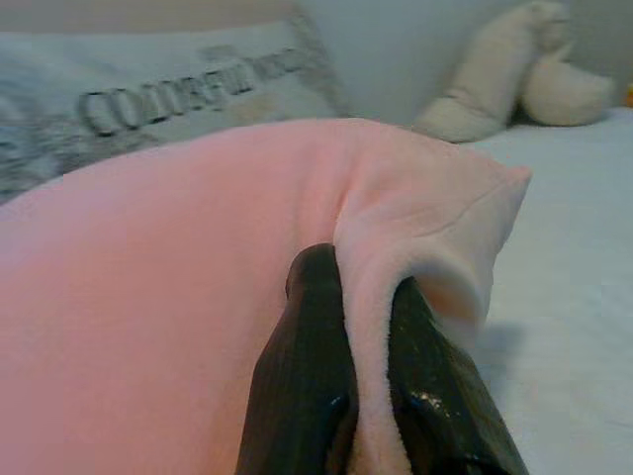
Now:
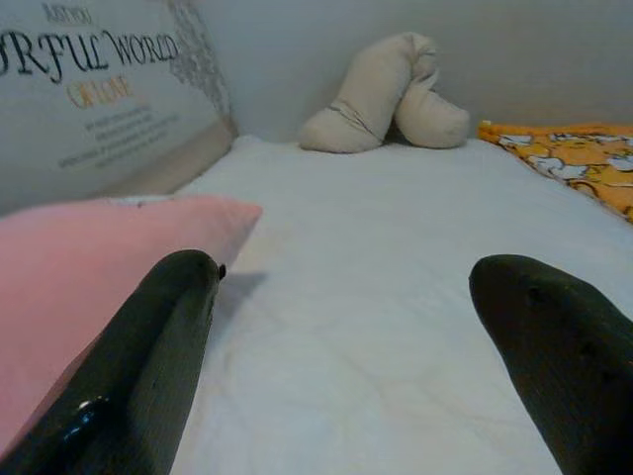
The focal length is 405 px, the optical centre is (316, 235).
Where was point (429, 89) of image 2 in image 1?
[562, 60]
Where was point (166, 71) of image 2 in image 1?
[293, 81]
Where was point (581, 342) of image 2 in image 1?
on the gripper
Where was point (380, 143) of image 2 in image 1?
[504, 127]
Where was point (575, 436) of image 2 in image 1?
on the gripper
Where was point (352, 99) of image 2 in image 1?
[472, 83]
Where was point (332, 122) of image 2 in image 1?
[452, 109]
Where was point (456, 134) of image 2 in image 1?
[596, 106]
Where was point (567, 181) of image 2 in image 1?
out of view
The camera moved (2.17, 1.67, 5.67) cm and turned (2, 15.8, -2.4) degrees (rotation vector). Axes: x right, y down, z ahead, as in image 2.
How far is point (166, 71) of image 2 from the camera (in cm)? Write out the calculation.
Match in image 1: (293, 81)
Lens distortion: small
Without the rotation = (293, 81) rotated by (-2, -15.8, 2.4) degrees = (184, 86)
Parallax in x = 184 - 166 = 18 px
Pixels from centre = 184 - 316 = -132 px
Depth = (focal length * move right - pixels from centre * move ahead) / parallax = (405 * 2.17 - (-132) * 5.67) / 18 = (878.85 - (-748.44)) / 18 = 1627.29 / 18 = 90.4 cm
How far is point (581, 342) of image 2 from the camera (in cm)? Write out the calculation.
Match in image 1: it moves with the camera, so can't triangulate
Depth by eye ≈ 6.7 cm
